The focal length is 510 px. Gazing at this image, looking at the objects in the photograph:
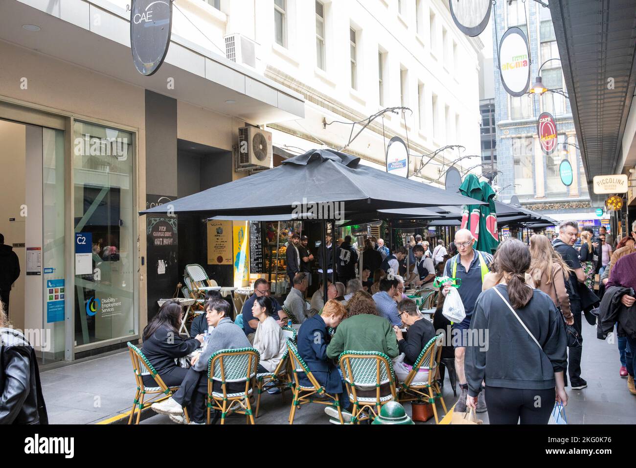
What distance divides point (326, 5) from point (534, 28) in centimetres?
3250

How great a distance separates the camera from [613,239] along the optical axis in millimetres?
25484

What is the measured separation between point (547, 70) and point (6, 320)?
4394cm

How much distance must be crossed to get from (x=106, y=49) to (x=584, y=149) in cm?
1505

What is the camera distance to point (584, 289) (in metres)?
6.43

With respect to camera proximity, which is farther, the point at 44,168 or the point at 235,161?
the point at 235,161

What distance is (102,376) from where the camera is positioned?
23.5ft

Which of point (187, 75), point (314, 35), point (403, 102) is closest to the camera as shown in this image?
point (187, 75)

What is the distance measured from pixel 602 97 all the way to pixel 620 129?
3.70 meters

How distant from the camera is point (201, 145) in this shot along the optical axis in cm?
1091

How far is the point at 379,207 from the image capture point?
19.1ft

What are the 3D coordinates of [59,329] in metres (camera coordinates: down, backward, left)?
(1.50, -8.00, 4.06)

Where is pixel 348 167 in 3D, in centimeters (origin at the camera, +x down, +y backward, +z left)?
(-75, -569, -34)

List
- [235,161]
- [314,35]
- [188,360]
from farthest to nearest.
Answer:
1. [314,35]
2. [235,161]
3. [188,360]

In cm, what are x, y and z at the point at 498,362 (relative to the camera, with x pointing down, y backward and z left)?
(79, -315, -112)

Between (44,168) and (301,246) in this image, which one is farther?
(301,246)

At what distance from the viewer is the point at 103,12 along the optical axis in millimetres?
6902

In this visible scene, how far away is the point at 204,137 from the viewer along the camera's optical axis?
35.7 feet

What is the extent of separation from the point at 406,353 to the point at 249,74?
670 centimetres

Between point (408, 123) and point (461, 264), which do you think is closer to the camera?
point (461, 264)

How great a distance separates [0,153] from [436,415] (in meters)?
9.63

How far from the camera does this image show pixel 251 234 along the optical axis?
487 inches
